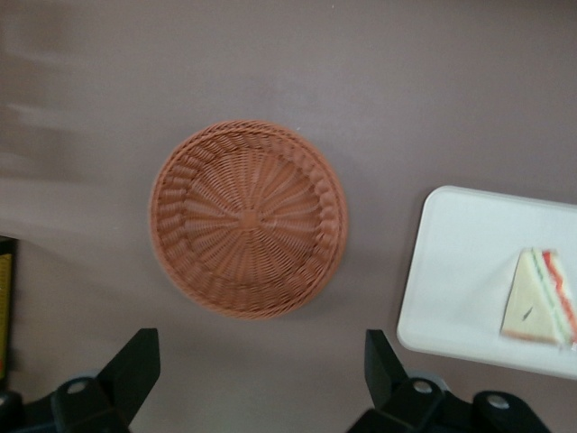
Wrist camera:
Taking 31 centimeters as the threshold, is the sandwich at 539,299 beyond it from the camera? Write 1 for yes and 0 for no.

1

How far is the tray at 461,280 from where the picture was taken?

55.1 centimeters from the camera.

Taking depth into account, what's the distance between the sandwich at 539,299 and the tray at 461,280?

Just about 12.5 centimeters.

